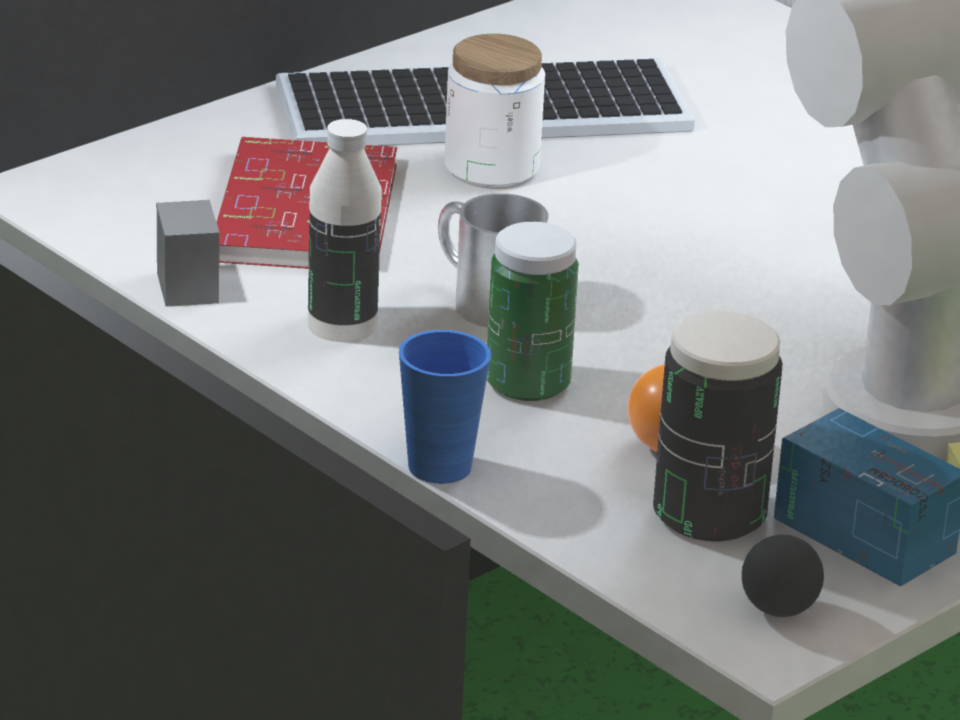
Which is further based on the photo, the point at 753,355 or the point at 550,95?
the point at 550,95

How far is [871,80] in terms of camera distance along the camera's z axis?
7.595ft

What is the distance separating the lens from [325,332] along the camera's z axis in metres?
2.522

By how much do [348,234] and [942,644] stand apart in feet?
3.725

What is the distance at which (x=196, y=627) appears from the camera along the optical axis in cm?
203.6

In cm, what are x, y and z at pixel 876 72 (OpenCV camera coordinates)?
(28.5, -20.7, 231.5)

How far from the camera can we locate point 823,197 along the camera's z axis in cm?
277.4

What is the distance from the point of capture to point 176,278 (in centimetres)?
254.9

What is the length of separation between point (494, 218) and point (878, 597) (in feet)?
1.667

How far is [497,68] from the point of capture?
2.708m

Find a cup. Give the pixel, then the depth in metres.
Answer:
(442, 402), 2.307 metres

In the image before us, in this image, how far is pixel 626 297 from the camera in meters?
2.605

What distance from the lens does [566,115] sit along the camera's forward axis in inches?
112.34

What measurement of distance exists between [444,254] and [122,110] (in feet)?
1.150

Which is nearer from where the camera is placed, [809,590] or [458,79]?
[809,590]

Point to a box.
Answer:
(869, 496)

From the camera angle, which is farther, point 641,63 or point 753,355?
point 641,63

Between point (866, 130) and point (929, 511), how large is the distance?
294mm

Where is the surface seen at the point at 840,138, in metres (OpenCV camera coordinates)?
(0.322, -0.198, 2.876)
